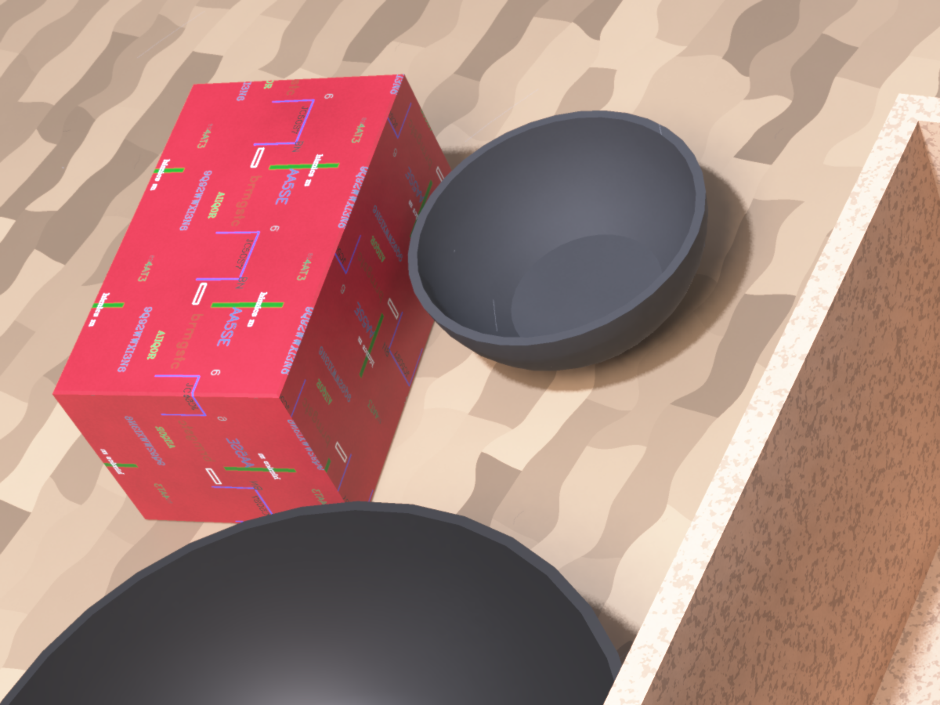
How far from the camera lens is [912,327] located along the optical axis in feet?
1.970

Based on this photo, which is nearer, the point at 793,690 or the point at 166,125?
the point at 793,690

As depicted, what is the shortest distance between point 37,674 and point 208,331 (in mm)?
115

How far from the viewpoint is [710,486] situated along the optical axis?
0.531 m

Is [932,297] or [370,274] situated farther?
[370,274]

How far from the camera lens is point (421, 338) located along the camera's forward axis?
0.755 meters

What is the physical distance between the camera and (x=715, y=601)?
525 millimetres

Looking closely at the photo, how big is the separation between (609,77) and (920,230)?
0.234 meters

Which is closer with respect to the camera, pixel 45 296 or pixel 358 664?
pixel 358 664

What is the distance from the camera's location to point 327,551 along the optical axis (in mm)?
651

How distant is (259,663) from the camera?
664 mm

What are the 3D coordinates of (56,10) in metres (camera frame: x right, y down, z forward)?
(-0.165, -0.136, 0.943)

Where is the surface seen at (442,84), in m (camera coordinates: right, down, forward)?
(-0.010, -0.095, 0.837)

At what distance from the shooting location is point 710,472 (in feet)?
2.257

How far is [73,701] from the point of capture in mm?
650

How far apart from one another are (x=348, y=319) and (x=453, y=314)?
39 millimetres

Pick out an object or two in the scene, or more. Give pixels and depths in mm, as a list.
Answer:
- box (262, 302): 697 mm

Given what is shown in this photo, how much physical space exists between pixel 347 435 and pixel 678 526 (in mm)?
104
